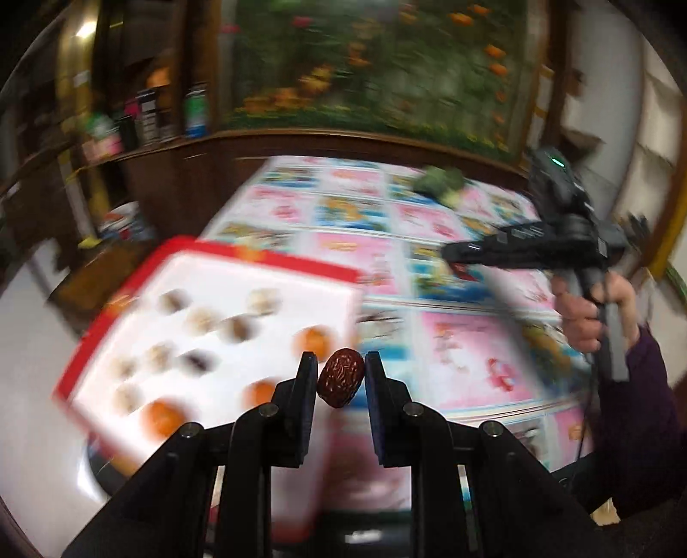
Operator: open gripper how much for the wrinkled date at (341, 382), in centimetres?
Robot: Maybe 1.8 cm.
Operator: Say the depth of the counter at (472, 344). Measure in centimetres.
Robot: Depth: 27.4 cm.
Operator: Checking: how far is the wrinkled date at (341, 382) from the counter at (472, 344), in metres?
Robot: They're about 0.223 m apart.
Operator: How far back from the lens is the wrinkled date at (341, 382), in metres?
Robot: It's about 0.112 m away.
